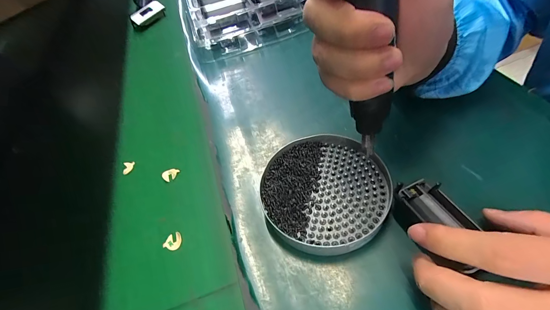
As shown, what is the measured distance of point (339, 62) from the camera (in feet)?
0.572

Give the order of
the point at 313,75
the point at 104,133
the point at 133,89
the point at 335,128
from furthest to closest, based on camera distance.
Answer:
the point at 104,133 → the point at 133,89 → the point at 313,75 → the point at 335,128

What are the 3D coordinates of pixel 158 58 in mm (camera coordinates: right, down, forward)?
(-215, -177, 496)

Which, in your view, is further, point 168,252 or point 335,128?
point 335,128

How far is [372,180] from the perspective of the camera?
9.71 inches

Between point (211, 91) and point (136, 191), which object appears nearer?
point (136, 191)

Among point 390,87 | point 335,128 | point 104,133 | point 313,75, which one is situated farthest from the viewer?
point 104,133

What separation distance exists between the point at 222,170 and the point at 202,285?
11.3 centimetres

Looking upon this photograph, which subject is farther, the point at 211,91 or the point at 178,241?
the point at 211,91

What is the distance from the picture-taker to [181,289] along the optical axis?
0.237m

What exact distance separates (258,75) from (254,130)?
4.38 inches

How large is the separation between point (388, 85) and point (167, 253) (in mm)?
242

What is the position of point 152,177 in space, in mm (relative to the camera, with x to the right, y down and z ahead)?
(-151, 28, 331)

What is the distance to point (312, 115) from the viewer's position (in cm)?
32.5

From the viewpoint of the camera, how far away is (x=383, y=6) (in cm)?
16.4

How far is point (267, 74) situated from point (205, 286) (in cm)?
29.0

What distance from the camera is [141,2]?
69.7 centimetres

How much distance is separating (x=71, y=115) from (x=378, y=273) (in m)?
0.821

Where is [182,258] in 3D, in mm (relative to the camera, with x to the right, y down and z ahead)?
(-88, 98, 256)

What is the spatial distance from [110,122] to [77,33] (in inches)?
13.93

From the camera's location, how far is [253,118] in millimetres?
344

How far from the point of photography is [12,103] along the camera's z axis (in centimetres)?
62.5

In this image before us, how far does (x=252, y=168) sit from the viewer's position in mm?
291
